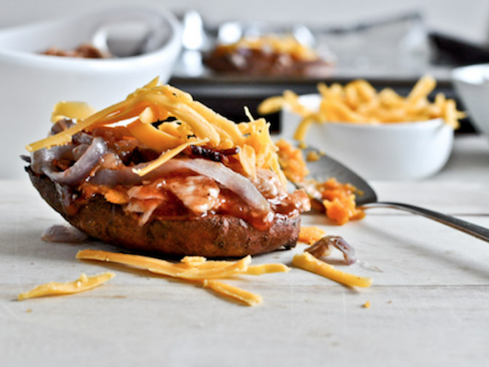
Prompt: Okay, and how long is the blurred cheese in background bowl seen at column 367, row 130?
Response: 4.5 inches.

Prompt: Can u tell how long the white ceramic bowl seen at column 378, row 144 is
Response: 3.8 inches.

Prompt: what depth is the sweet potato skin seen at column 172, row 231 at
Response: 14.4 inches.

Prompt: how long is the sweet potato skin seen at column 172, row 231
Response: 4.0 inches.

